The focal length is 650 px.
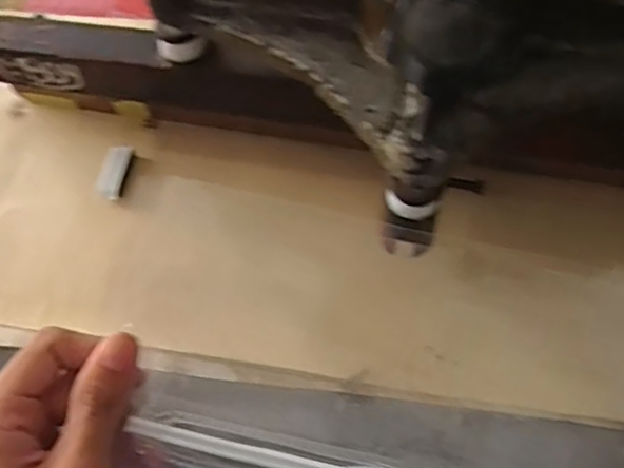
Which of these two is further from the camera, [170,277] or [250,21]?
[170,277]

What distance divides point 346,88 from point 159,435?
0.516 feet

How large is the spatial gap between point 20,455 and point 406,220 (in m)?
0.17

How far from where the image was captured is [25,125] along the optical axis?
15.09 inches

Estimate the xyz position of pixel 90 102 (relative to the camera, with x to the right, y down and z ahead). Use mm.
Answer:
(-131, -78, 382)

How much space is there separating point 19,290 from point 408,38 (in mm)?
249

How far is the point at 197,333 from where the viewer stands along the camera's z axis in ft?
1.05

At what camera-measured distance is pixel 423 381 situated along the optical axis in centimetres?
30.4

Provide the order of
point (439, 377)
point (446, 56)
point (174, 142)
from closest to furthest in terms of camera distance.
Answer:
point (446, 56) → point (439, 377) → point (174, 142)

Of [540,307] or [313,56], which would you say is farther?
[540,307]

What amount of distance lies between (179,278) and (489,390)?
0.535 ft

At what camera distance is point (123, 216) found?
0.35 metres

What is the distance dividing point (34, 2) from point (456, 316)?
34.6cm

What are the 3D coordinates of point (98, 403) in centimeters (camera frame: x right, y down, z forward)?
(-8.2, 6.5, 24.7)

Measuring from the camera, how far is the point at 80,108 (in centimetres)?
38.4

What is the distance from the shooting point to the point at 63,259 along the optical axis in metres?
0.34

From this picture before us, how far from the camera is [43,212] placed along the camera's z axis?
0.36 meters

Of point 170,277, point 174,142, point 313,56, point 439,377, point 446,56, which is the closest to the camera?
point 446,56

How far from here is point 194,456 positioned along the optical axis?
257mm

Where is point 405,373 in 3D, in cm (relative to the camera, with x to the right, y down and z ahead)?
(4.4, 6.6, 30.6)

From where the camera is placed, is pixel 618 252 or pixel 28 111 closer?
pixel 618 252

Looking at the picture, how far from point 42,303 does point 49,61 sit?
0.12 m

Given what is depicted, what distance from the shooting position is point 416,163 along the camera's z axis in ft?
0.77
